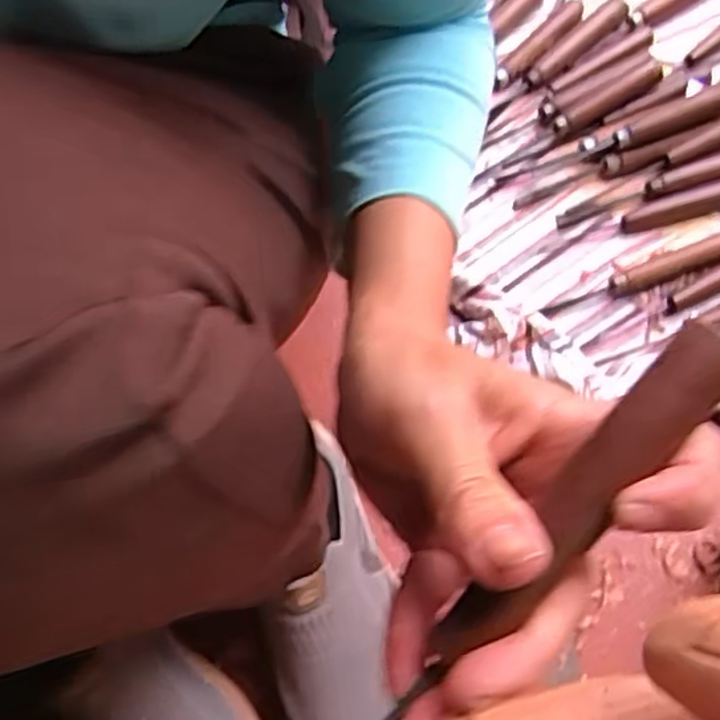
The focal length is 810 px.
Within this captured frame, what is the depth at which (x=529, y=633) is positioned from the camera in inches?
7.25

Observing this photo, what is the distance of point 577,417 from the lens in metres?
0.203

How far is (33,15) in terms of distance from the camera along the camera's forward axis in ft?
0.783

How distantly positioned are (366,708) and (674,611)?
181mm

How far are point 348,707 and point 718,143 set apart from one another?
1.701 ft

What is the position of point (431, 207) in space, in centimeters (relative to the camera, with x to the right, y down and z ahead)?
(2.7, -5.6, 29.7)

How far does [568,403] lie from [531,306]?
38.7 cm

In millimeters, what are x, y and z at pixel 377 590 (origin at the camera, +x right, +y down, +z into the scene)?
(11, 135, 470)

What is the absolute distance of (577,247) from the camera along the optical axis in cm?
63.0

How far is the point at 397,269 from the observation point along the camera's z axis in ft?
0.902

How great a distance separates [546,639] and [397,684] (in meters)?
0.039

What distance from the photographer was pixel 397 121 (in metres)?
0.328

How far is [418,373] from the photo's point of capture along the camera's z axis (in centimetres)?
21.6

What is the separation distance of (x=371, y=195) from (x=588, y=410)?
0.476 ft

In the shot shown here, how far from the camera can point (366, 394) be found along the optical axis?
0.729ft

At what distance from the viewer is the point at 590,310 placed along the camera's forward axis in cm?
60.0

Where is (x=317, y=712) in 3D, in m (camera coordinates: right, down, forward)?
(-0.023, 0.193, 0.442)

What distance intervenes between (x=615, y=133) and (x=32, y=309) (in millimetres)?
595
